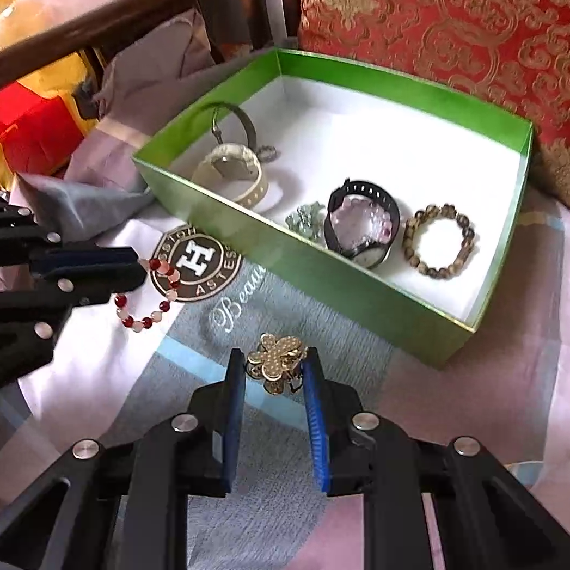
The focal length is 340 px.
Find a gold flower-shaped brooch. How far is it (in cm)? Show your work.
Location: (277, 354)
Endpoints: (269, 393), (280, 337)
Size in the image = sqrt((280 - 269)^2 + (393 - 337)^2) = 57 px
Physical size ≈ 2.1 cm
Depth = focal length * physical size / size in the image = 340 * 2.1 / 57 = 12.5 cm
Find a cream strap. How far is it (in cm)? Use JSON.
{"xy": [234, 173], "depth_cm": 29.4}
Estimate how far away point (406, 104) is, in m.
0.266
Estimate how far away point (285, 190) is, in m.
0.290
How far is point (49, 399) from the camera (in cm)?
21.5
